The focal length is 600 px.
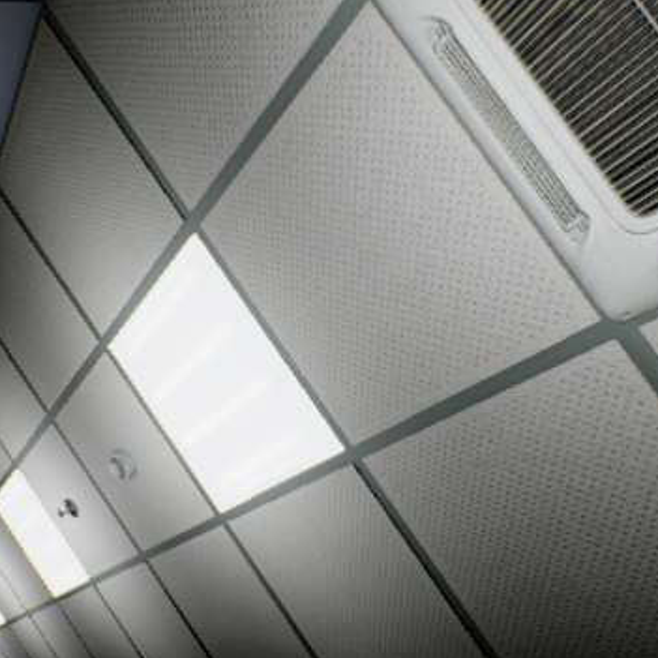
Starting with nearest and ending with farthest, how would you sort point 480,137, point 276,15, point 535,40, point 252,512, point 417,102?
point 535,40, point 480,137, point 417,102, point 276,15, point 252,512

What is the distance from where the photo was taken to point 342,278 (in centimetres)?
184

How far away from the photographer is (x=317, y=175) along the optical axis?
1.76 metres

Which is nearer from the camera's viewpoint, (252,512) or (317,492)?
(317,492)

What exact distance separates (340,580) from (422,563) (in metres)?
0.46

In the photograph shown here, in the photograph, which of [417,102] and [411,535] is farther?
[411,535]

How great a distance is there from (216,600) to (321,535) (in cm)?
112

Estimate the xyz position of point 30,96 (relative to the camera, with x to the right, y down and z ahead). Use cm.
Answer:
(-123, -95, 244)

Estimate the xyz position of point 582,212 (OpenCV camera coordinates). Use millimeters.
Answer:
(539, -246, 1334)

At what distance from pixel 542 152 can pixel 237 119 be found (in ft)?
3.11

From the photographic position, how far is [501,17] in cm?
129

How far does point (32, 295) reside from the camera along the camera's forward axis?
3.06 m

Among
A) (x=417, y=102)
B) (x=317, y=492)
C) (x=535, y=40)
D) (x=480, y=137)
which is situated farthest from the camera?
(x=317, y=492)

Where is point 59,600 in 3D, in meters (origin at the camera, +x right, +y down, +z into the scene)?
(-2.26, 2.27, 4.78)

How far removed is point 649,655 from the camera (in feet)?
5.55

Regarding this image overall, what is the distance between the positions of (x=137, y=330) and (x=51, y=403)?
47.5 inches

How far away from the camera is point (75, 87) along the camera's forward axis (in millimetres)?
2251

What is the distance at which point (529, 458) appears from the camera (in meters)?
1.69

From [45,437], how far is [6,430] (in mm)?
579

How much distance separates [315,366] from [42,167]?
1560mm

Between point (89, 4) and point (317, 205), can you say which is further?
point (89, 4)

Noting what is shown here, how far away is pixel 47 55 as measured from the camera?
2279 mm

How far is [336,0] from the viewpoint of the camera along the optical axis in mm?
1542
